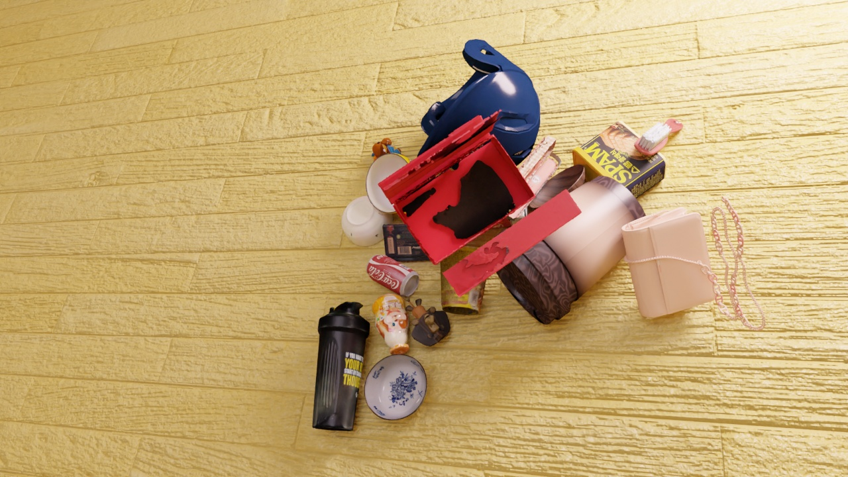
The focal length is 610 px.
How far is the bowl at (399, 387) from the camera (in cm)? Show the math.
Edge pixels: (395, 354), (395, 419)
Actual span ≈ 11.3 cm
Apparent span = 419 − 354 = 65 px
Depth = focal length × actual span ÷ apparent span = 610 × 11.3 ÷ 65 = 106.0 cm
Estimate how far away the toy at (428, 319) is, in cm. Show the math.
Edge pixels: (420, 298), (420, 343)
Actual span ≈ 7.9 cm
Apparent span = 343 − 298 = 45 px
Depth = focal length × actual span ÷ apparent span = 610 × 7.9 ÷ 45 = 107.1 cm
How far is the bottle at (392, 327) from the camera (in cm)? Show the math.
Edge pixels: (386, 294), (399, 354)
Actual span ≈ 11.2 cm
Apparent span = √((399 − 386)² + (354 − 294)²) = 61 px
Depth = focal length × actual span ÷ apparent span = 610 × 11.2 ÷ 61 = 112.0 cm
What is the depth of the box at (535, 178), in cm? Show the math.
Edge pixels: (553, 147), (507, 217)
Actual span ≈ 15.5 cm
Apparent span = √((553 − 507)² + (217 − 147)²) = 84 px
Depth = focal length × actual span ÷ apparent span = 610 × 15.5 ÷ 84 = 112.6 cm
